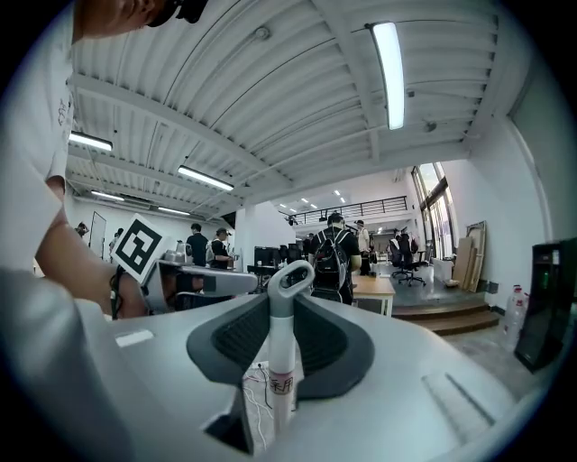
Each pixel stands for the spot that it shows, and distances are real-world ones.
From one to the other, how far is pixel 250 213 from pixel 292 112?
3.006 m

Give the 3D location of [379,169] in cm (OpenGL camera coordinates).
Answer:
(175.0, 109.7, -215.3)

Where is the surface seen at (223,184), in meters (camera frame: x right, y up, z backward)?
(-1.303, 0.895, -2.618)

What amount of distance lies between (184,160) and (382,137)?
355.6cm

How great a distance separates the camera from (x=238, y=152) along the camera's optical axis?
1966 millimetres

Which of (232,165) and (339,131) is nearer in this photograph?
(339,131)

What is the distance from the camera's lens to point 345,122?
1511 mm

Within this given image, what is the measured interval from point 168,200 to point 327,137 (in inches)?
199.82

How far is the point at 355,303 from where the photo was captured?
2020 mm

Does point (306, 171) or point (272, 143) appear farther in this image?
point (306, 171)

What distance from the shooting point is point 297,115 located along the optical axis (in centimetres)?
145.7

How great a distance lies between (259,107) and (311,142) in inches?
38.02

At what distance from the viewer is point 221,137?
1699 millimetres

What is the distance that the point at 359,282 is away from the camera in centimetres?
167.6

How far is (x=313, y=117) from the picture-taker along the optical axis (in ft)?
4.897

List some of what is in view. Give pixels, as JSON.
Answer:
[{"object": "broom handle", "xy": [281, 366]}]

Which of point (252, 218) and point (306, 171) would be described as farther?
point (252, 218)

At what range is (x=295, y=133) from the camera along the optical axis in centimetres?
177.2
